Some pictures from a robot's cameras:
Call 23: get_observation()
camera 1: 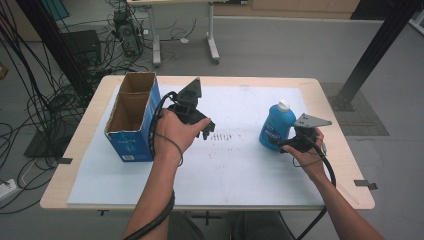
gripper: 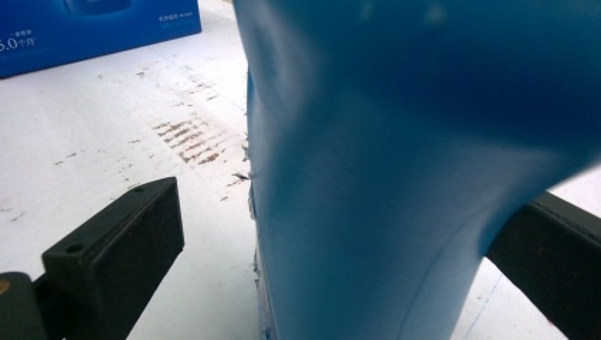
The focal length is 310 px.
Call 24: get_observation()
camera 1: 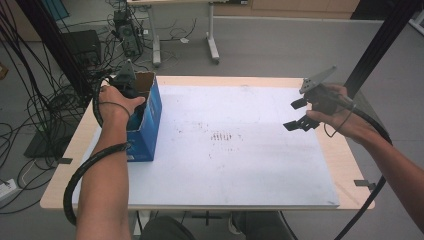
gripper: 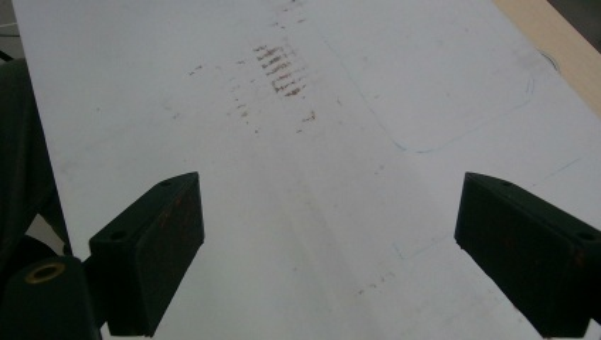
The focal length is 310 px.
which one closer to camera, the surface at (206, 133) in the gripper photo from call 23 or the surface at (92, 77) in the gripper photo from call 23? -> the surface at (206, 133) in the gripper photo from call 23
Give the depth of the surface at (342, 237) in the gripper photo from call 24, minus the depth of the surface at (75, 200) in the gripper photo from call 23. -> 7.0 centimetres
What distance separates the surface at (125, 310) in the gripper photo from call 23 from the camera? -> 6.5 centimetres
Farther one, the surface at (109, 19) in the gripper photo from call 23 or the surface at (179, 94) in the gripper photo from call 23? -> the surface at (109, 19) in the gripper photo from call 23
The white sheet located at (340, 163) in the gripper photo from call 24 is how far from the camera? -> 29.1 centimetres
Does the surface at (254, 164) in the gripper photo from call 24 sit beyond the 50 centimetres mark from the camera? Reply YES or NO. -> NO
